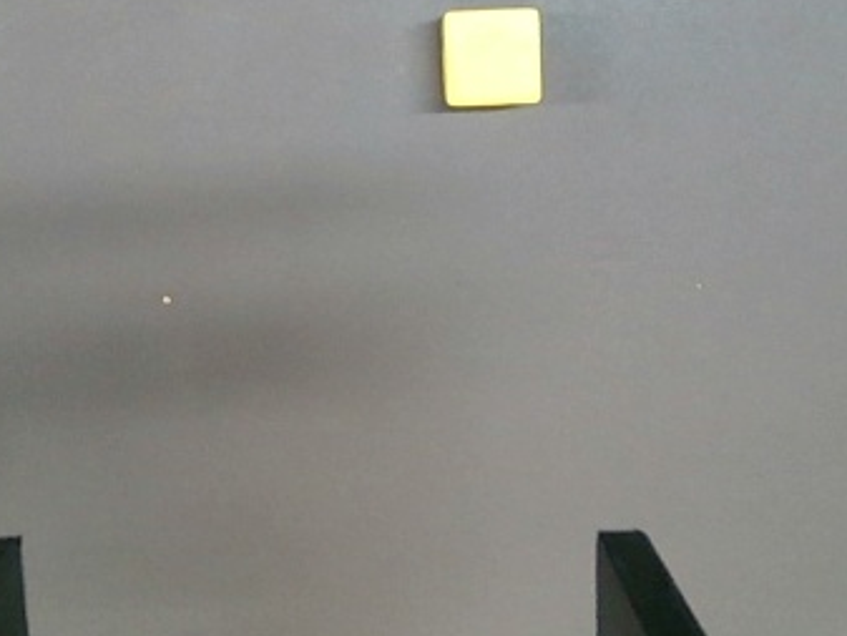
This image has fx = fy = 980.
Prompt: What horizontal-and-vertical displacement aligns the gripper with the yellow block?
Response: right: 7.2 cm and up: 9.9 cm

Prompt: How far forward of the tool tip is the yellow block, along the tool axis?
Response: 34.9 cm

